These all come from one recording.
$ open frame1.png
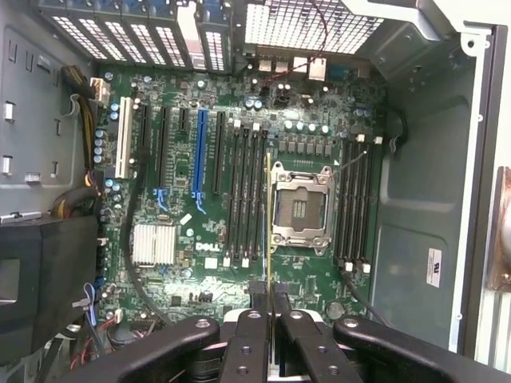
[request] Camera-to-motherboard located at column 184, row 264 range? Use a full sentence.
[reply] Looking through the camera, the motherboard located at column 184, row 264 is about 13.8 inches away.
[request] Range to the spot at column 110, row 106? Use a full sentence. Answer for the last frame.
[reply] Measured from the camera, the spot at column 110, row 106 is 13.5 inches away.
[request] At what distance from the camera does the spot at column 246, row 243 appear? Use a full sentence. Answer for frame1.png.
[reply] The distance between the camera and the spot at column 246, row 243 comes out to 13.9 inches.
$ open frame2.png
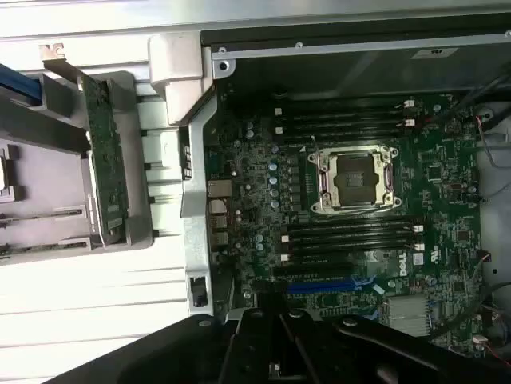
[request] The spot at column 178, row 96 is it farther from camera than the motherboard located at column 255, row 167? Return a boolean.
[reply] false
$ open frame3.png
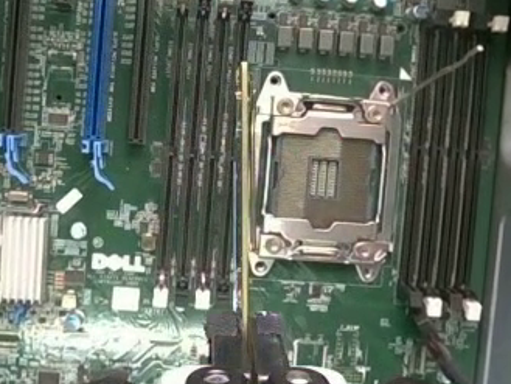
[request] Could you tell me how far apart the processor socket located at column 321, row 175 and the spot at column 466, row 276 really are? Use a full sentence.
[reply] The real-world distance between the processor socket located at column 321, row 175 and the spot at column 466, row 276 is approximately 3.7 inches.
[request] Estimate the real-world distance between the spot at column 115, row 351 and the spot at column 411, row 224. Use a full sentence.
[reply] Taking depth into account, the spot at column 115, row 351 and the spot at column 411, row 224 are 6.4 inches apart.
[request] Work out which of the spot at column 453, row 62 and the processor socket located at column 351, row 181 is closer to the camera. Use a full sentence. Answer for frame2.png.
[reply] Comparing the spot at column 453, row 62 with the processor socket located at column 351, row 181, the nearer to the camera is the spot at column 453, row 62.
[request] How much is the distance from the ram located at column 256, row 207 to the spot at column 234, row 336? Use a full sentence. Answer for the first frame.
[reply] A straight line from the ram located at column 256, row 207 to the spot at column 234, row 336 would be 10.3 inches long.
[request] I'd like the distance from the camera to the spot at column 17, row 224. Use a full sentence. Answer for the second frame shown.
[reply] The depth of the spot at column 17, row 224 is 14.2 inches.
